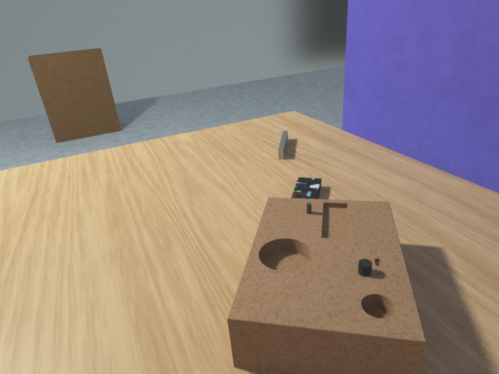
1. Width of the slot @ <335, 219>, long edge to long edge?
2.7 centimetres.
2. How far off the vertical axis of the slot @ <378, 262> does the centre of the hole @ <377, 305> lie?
5.3 centimetres.
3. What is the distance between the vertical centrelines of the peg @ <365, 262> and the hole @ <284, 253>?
7.3 centimetres.
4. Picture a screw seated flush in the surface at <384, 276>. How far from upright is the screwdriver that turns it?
0°.
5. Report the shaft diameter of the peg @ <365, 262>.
1.1 centimetres.
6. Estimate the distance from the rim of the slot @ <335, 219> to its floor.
0.6 centimetres.
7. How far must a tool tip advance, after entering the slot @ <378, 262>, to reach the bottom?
0.3 centimetres.
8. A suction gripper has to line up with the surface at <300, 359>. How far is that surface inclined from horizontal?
90°.
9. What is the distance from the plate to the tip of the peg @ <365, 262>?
1.0 centimetres.
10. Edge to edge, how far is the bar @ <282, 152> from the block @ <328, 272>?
25.0 centimetres.
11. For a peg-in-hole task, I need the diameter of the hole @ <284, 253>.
5.0 centimetres.
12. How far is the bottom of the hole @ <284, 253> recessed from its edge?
1.6 centimetres.
